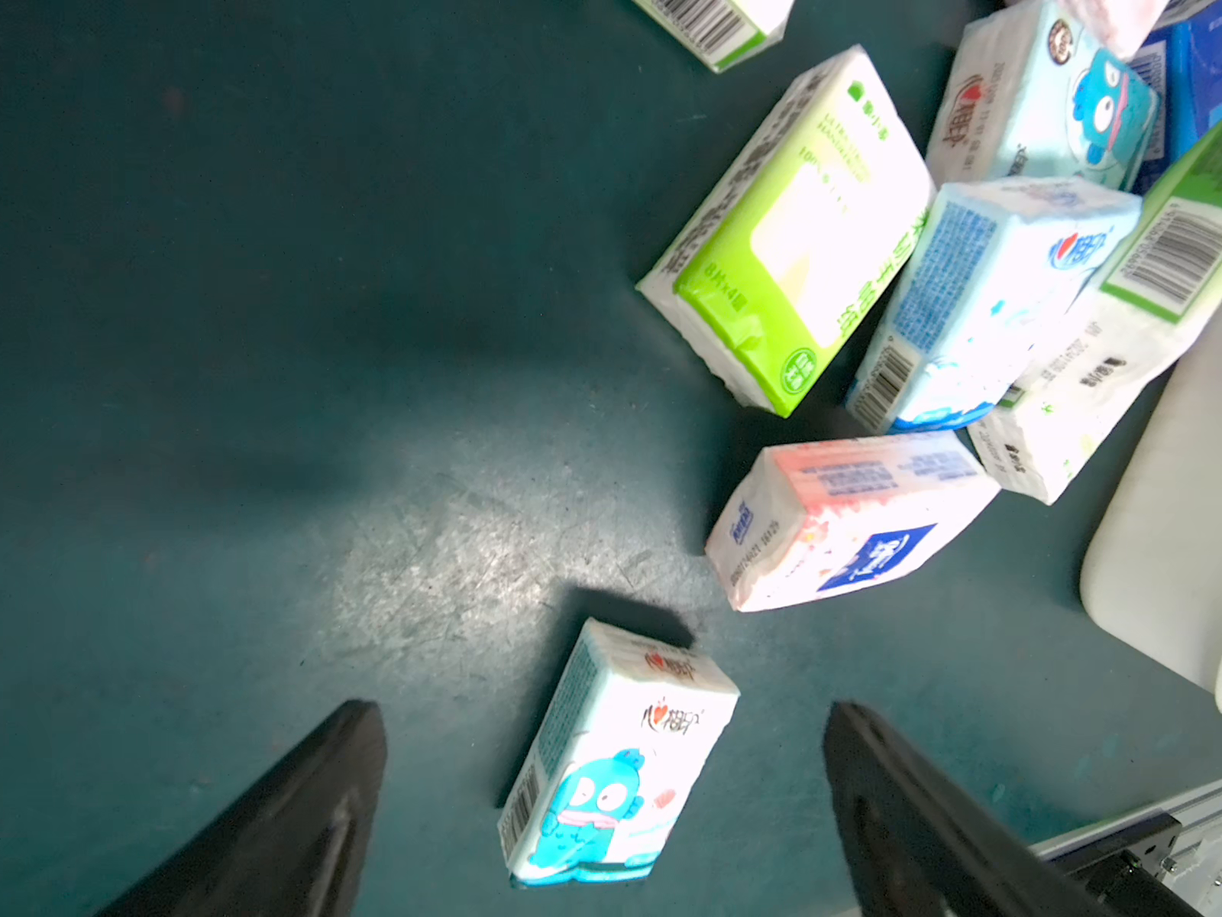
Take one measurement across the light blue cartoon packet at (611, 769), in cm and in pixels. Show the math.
Actual size ≈ 5.3 cm
Edge pixels: (536, 736), (685, 802)
Size in the image = sqrt((685 - 536)^2 + (802 - 736)^2) = 163 px
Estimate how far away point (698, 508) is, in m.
0.171
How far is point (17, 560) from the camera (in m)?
0.110
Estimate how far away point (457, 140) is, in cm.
11.9
